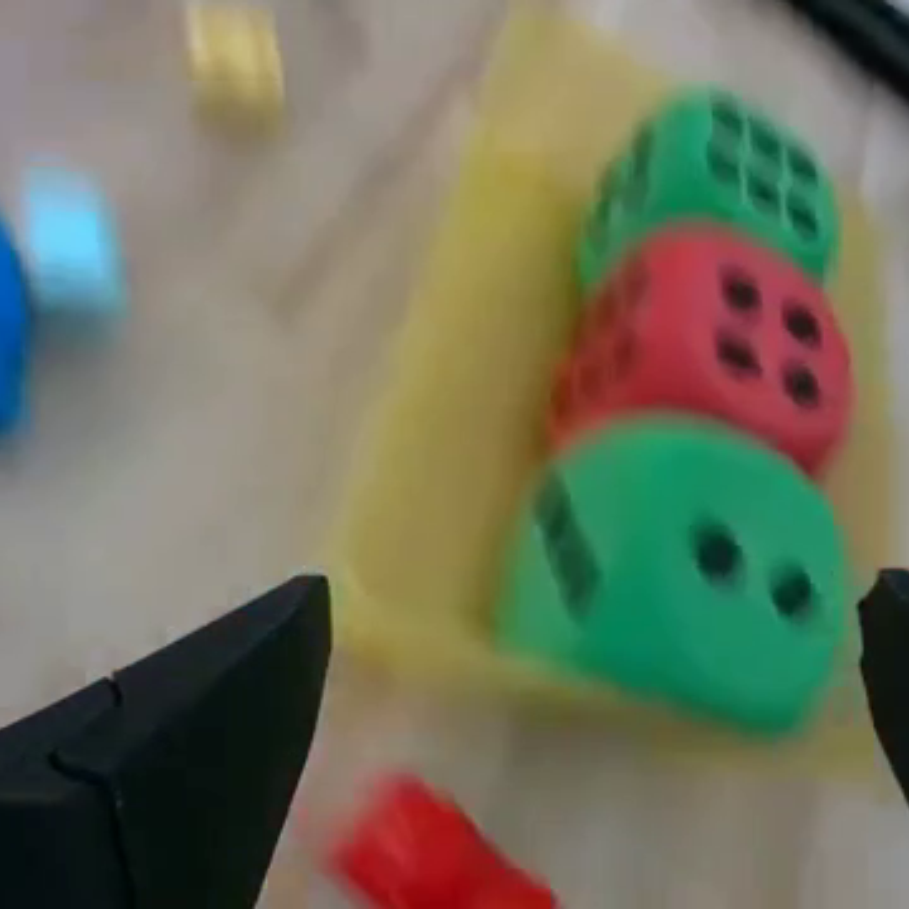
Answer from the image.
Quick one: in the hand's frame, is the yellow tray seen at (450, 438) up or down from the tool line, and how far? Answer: Down: 3.7 cm
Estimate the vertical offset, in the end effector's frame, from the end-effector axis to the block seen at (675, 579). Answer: Down: 4.4 cm
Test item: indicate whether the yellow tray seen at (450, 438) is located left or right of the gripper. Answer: left
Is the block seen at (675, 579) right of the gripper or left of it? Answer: right
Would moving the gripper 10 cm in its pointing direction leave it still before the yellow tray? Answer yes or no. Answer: Yes
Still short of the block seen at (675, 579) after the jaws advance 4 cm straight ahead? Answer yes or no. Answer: Yes
